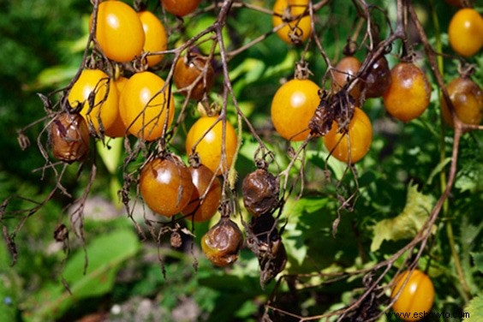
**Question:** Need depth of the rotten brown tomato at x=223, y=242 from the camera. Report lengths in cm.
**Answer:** 56.2

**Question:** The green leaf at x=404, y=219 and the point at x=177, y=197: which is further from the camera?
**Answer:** green leaf at x=404, y=219

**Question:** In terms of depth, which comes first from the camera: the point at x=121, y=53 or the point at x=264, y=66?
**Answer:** point at x=121, y=53

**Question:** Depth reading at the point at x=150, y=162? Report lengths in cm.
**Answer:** 56.8

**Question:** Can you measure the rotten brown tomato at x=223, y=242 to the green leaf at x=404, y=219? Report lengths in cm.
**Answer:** 17.7

